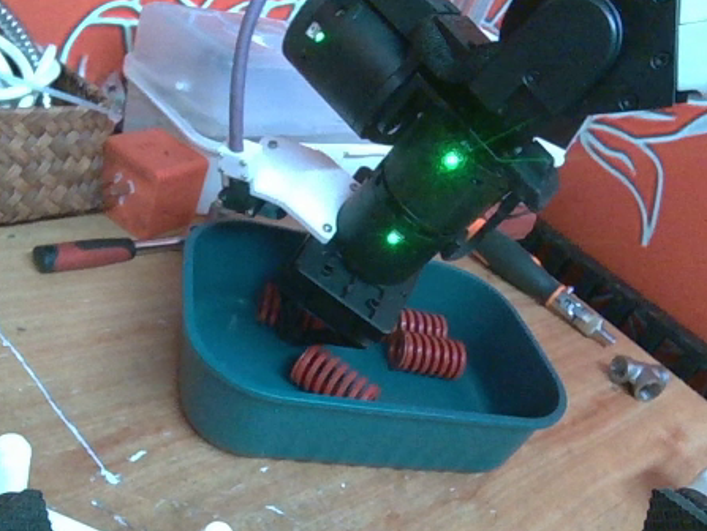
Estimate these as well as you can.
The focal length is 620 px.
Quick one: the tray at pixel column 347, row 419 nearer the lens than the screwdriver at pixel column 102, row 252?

Yes.

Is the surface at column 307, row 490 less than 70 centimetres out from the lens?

Yes.

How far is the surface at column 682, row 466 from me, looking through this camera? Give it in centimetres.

Its depth is about 49.0 centimetres.

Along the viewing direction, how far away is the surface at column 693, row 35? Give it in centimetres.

Roughly 22.4 centimetres from the viewpoint.

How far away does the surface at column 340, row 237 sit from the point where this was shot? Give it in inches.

Around 13.5 inches.

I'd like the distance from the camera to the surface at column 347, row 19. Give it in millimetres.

The surface at column 347, row 19 sits about 283 millimetres away.

